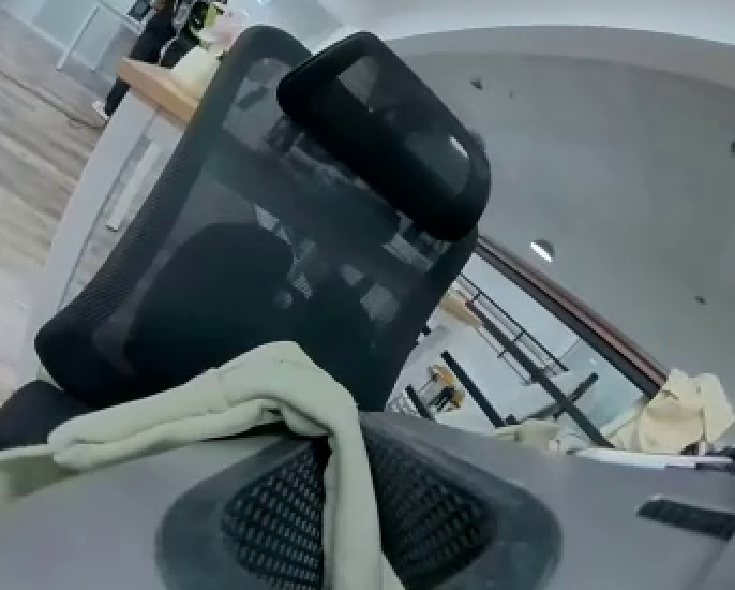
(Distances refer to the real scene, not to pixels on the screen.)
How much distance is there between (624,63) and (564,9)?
48.9 cm

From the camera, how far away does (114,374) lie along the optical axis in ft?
1.074

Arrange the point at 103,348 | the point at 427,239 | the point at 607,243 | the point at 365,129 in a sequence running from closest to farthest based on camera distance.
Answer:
the point at 103,348, the point at 365,129, the point at 427,239, the point at 607,243

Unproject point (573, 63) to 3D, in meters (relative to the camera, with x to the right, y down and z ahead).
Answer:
(2.065, -2.206, 2.401)

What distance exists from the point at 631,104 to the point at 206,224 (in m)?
3.734

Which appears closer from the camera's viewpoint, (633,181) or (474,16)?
(474,16)

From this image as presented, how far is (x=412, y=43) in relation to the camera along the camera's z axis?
235.9cm

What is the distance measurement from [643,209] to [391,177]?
4462 mm

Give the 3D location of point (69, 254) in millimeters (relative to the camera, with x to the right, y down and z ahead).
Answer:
(-473, -52, 398)

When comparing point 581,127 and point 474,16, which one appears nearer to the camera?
point 474,16

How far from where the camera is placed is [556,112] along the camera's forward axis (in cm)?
322.6

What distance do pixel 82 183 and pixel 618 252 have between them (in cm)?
590.0

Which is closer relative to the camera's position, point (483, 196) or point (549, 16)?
point (483, 196)

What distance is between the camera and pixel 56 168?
111.0cm

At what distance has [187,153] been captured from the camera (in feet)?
1.077

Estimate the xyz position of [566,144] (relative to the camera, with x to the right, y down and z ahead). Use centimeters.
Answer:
(261.6, -188.0, 355.7)

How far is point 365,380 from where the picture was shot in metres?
0.495

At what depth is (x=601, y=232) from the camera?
173.57 inches

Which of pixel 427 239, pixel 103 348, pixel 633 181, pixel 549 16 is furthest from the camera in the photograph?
pixel 633 181

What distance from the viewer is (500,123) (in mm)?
4345

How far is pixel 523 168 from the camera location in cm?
485.5

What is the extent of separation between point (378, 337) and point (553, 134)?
4472mm

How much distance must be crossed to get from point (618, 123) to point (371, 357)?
3.819 metres
